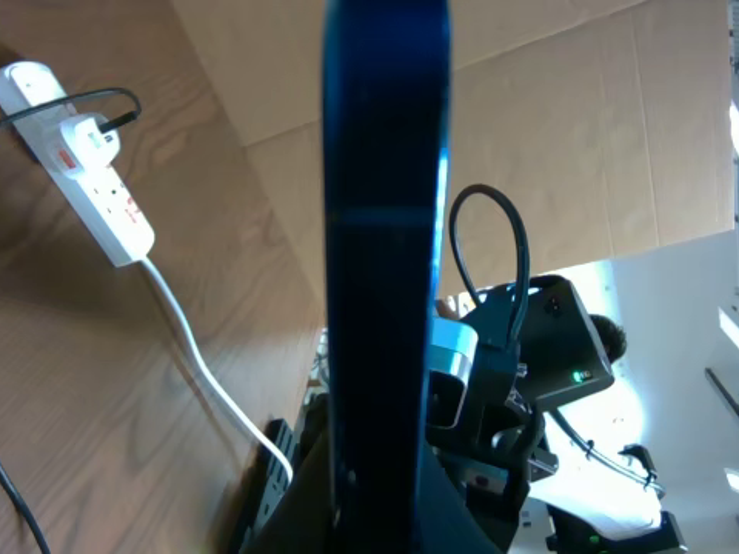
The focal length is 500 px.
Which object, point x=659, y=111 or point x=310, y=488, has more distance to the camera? Point x=659, y=111
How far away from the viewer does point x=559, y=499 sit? About 0.387 m
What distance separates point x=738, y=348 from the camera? About 3.934 m
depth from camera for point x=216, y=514 About 0.578 m
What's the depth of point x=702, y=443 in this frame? About 4.438 m
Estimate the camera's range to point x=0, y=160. About 0.437 m
